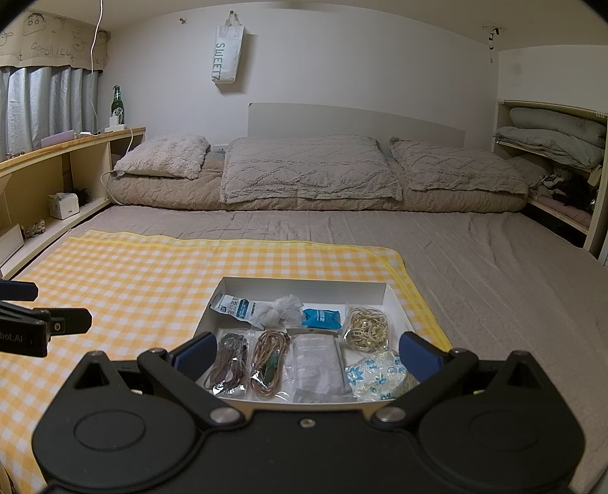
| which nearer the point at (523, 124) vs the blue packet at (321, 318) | The blue packet at (321, 318) |
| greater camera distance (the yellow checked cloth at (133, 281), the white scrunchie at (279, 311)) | The yellow checked cloth |
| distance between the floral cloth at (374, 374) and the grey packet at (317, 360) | 3.2 inches |
